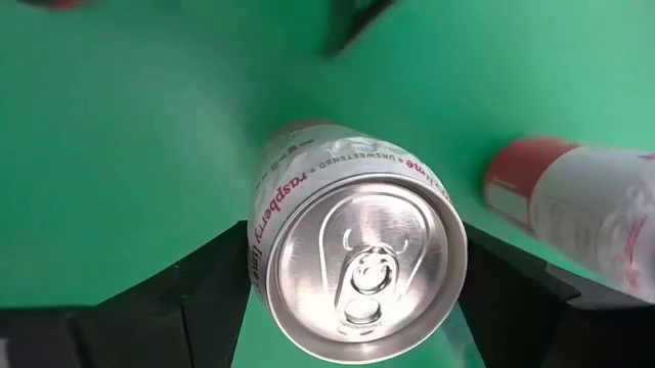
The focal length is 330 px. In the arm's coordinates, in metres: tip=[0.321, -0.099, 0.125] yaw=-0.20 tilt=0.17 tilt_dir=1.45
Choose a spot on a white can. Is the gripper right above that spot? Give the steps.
White can: pixel (571, 190)
Where the gripper would land: (357, 237)
Offset right in the picture ≈ 0.107 m
Offset up in the picture ≈ 0.004 m
Picture right, in the arm's axes = (cos(yaw), sin(yaw)) = (cos(-0.20), sin(-0.20)) = (0.980, -0.199)
Picture up, in the arm's axes = (-sin(yaw), cos(yaw)) = (0.199, 0.980)
Move = offset right × picture right + offset up × picture up = 0.107 × (0.980, -0.199) + 0.004 × (0.199, 0.980) = (0.106, -0.017) m
Target = tip + move = (0.321, -0.099) + (0.106, -0.017) = (0.427, -0.116) m
Length of the move = √(0.106² + (-0.017)²) = 0.107 m
Lined up (within 0.02 m)? 0.107 ≥ 0.02, so no
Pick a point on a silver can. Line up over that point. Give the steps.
Silver can: pixel (358, 236)
Where the gripper would land: (357, 237)
Offset right in the picture ≈ -0.001 m
Offset up in the picture ≈ 0.009 m
Picture right, in the arm's axes = (cos(yaw), sin(yaw)) = (cos(-0.20), sin(-0.20)) = (0.980, -0.199)
Picture up, in the arm's axes = (-sin(yaw), cos(yaw)) = (0.199, 0.980)
Move = offset right × picture right + offset up × picture up = -0.001 × (0.980, -0.199) + 0.009 × (0.199, 0.980) = (0.001, 0.009) m
Target = tip + move = (0.321, -0.099) + (0.001, 0.009) = (0.322, -0.090) m
Length of the move = √(0.001² + 0.009²) = 0.009 m
Already lined up (within 0.02 m)? 0.009 < 0.02, so yes
